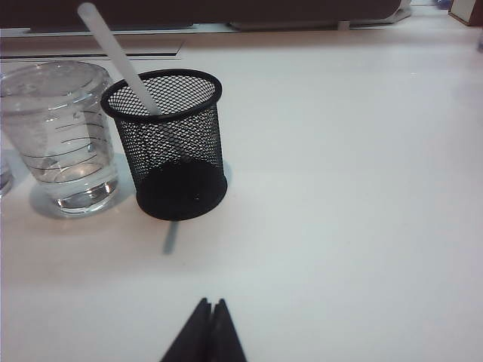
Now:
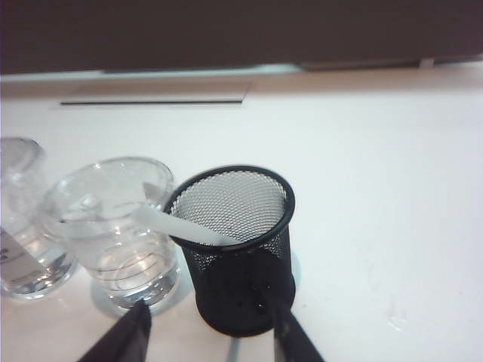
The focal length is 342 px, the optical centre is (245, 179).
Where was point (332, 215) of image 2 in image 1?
[260, 135]
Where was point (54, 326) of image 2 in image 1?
out of view
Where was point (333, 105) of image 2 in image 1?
[262, 57]
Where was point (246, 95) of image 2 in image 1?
[180, 49]
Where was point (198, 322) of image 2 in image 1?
[138, 214]
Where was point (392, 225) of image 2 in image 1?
[310, 139]
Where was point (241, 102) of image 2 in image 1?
[175, 54]
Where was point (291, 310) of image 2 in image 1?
[223, 200]
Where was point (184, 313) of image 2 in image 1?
[125, 209]
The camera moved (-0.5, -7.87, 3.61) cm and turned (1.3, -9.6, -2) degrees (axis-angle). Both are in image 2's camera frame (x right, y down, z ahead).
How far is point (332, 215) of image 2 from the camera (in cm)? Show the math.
In image 1: (260, 135)
Lens distortion: small
Without the rotation = (260, 135) rotated by (-1.3, 9.6, 2) degrees = (320, 144)
Shift in y = 144 - 215 = -71 px
Pixels from centre = 144 - 179 = -35 px
Depth = (focal length * move down - pixels from centre * move ahead) / shift = (342 * (-7.87) - (-35) * 3.61) / (-71) = (-2691.54 - (-126.35)) / (-71) = -2565.19 / (-71) = 36.1 cm
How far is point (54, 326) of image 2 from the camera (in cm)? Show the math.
In image 1: out of view, so can't triangulate
Depth by eye ~ 28.5 cm
